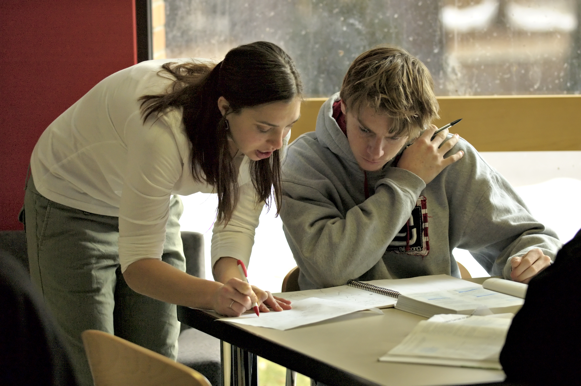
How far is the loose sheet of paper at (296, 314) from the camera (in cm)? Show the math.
Edges: (218, 320), (370, 307)
True span: about 30.1 cm
Apparent span = sqrt((370 - 218)^2 + (320 - 307)^2) = 153 px
Focal length: about 1690 px
Distance from the camera = focal length * true span / apparent span = 1690 * 30.1 / 153 = 332.5 cm
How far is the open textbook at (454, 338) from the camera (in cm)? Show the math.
Edges: (379, 358), (501, 366)
True span: about 23.1 cm
Apparent span = sqrt((501 - 379)^2 + (366 - 358)^2) = 122 px
Distance from the camera = focal length * true span / apparent span = 1690 * 23.1 / 122 = 320.0 cm
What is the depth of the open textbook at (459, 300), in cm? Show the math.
Edges: (395, 304), (523, 298)
True span: about 25.7 cm
Apparent span = sqrt((523 - 395)^2 + (304 - 298)^2) = 128 px
Distance from the camera = focal length * true span / apparent span = 1690 * 25.7 / 128 = 339.3 cm
